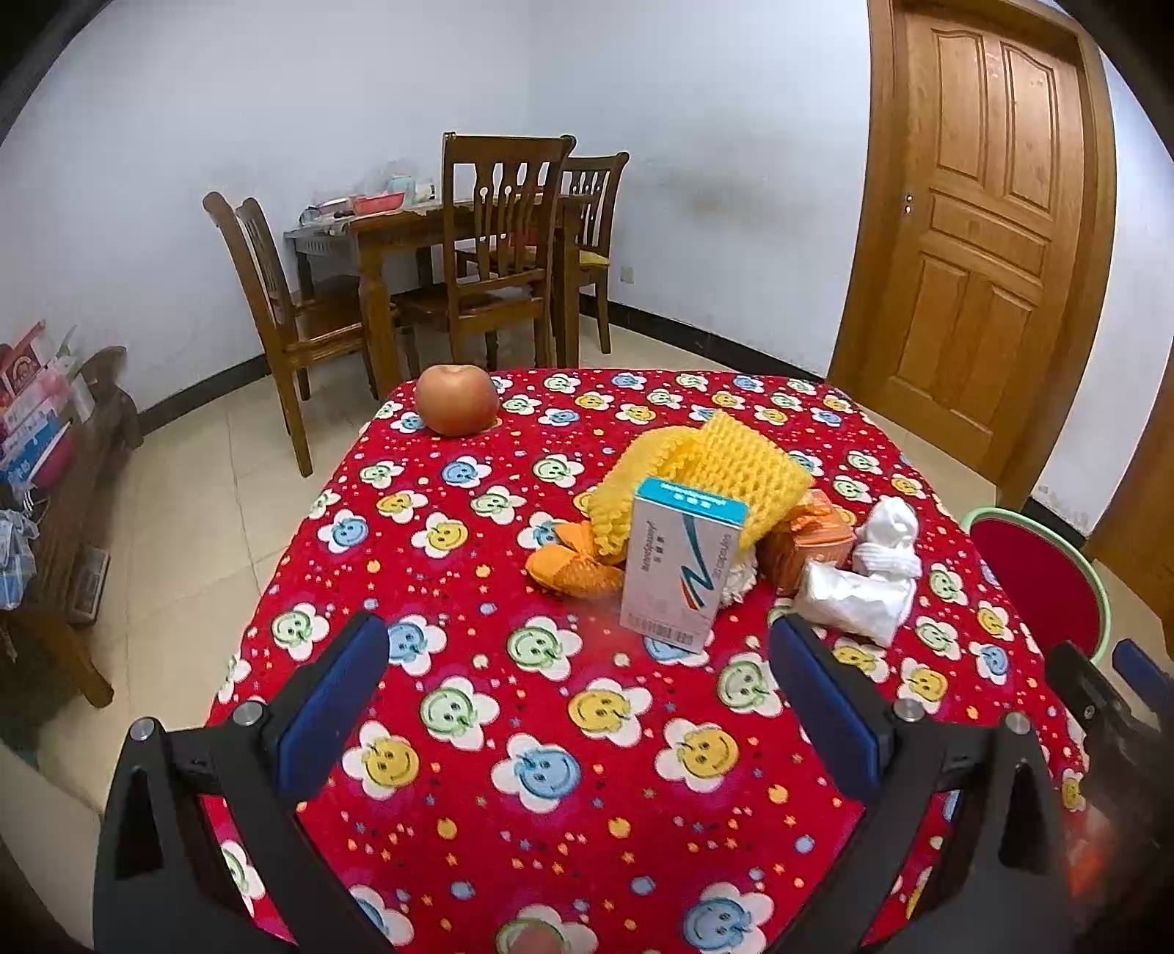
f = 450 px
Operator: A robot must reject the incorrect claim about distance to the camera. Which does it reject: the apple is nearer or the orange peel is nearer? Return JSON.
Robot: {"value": "the apple is nearer"}
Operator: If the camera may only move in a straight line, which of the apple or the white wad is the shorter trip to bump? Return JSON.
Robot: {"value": "the white wad"}
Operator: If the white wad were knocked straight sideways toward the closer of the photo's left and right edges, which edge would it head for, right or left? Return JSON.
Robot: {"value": "right"}
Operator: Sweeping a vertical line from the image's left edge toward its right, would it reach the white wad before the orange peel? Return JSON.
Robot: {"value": "no"}
